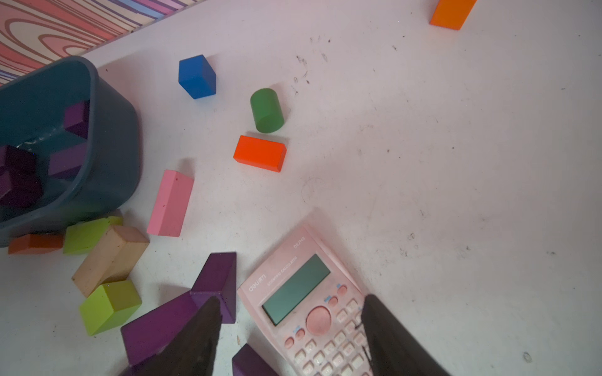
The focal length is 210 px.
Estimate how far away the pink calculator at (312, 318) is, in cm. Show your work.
Actual span ≈ 8.2 cm
Edges: (275, 348), (357, 284)
Span in the image = √((357 − 275)² + (348 − 284)²) = 104 px
Depth = focal length × actual span / span in the image = 210 × 8.2 / 104 = 16.6 cm
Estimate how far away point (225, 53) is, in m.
0.277
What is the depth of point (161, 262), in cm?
22.4
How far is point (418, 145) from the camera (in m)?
0.199
